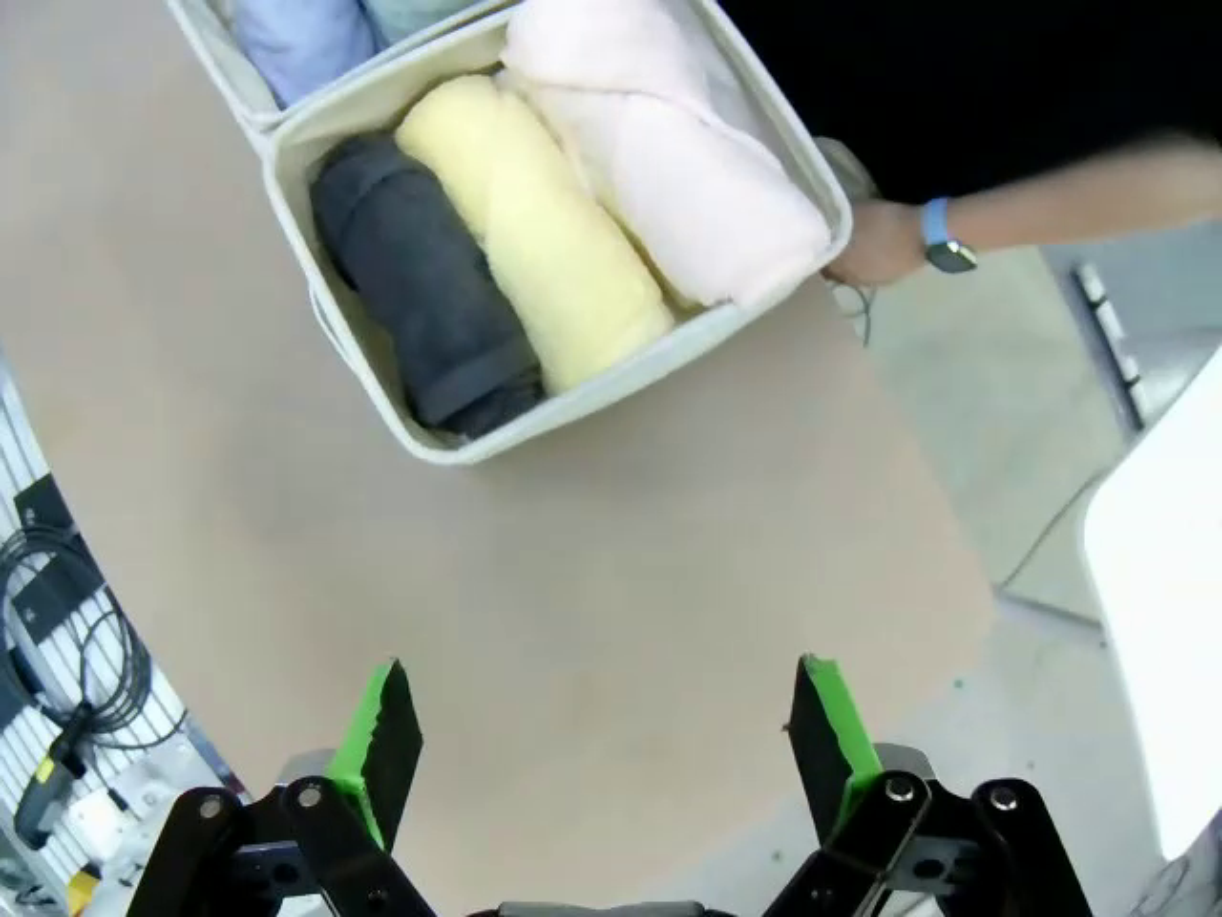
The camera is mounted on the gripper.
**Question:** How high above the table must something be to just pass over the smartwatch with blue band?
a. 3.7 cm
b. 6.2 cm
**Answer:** a

